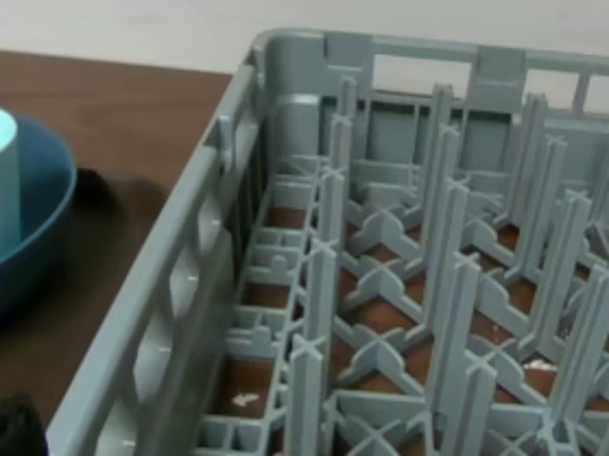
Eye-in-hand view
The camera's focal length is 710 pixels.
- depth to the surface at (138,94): 57.4 cm
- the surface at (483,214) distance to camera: 44.3 cm
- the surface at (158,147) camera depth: 50.3 cm
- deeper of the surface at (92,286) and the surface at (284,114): the surface at (284,114)
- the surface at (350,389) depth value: 31.2 cm
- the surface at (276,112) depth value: 43.6 cm
